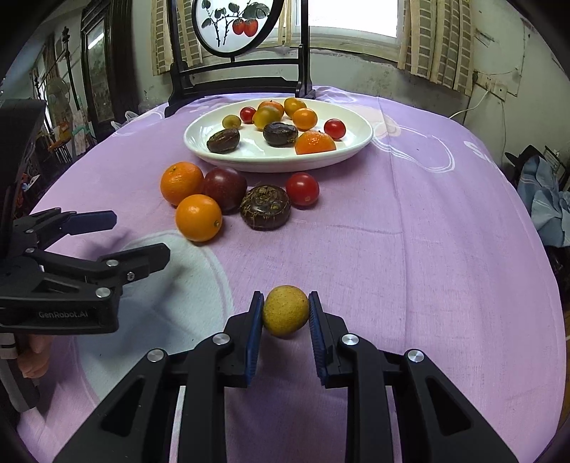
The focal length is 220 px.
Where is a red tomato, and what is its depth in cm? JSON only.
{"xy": [301, 187], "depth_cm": 18.1}
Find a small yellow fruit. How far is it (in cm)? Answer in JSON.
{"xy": [285, 309], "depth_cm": 10.4}
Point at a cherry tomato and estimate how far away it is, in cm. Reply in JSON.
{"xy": [335, 127], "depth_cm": 26.0}
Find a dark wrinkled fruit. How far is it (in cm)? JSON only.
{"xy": [224, 140], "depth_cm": 23.7}
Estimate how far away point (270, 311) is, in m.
0.106
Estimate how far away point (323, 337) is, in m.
0.081
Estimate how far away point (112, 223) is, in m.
0.163
